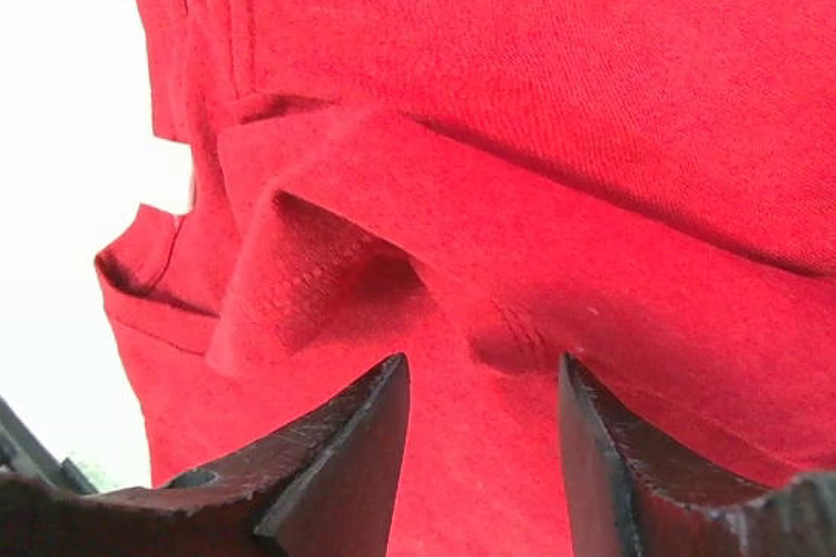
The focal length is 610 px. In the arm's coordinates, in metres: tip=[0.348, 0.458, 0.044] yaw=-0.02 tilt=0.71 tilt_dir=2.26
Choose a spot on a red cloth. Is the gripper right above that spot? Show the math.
Red cloth: at (680, 156)
Going straight down, the gripper lands at: (502, 354)
Offset right in the picture: about 0.040 m
Offset up in the picture: about 0.053 m
Picture right, in the arm's axes = (cos(yaw), sin(yaw)) = (cos(-0.02), sin(-0.02)) = (1.000, -0.020)
Picture up, in the arm's axes = (-sin(yaw), cos(yaw)) = (0.020, 1.000)
Move = offset right * picture right + offset up * picture up = 0.040 * (1.000, -0.020) + 0.053 * (0.020, 1.000) = (0.041, 0.052) m
Goal = tip + move = (0.348, 0.458) + (0.041, 0.052) = (0.389, 0.510) m
Length of the move = sqrt(0.041^2 + 0.052^2) = 0.066 m
Lined up (within 0.02 m)? 0.066 >= 0.02, so no
